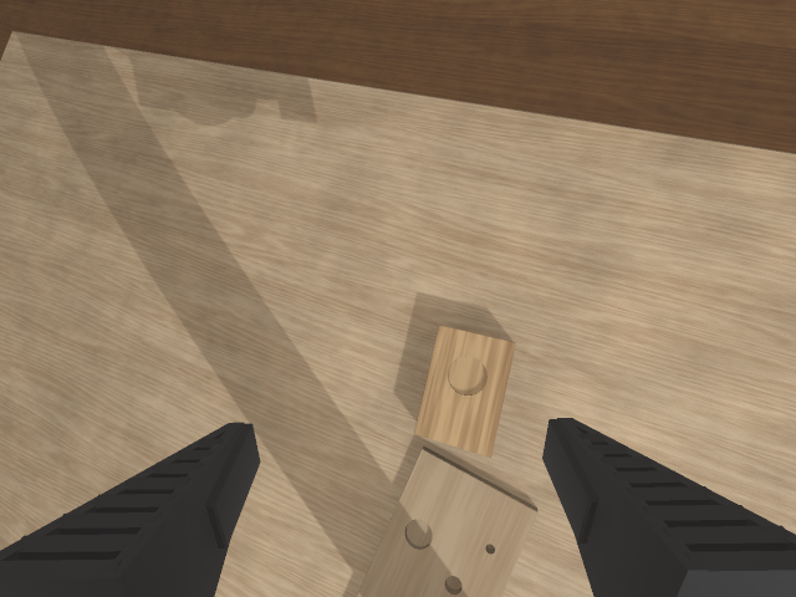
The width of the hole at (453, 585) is 12 millimeters.
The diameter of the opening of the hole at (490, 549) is 6 millimeters.
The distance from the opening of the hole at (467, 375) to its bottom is 3 millimeters.
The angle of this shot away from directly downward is 16°.
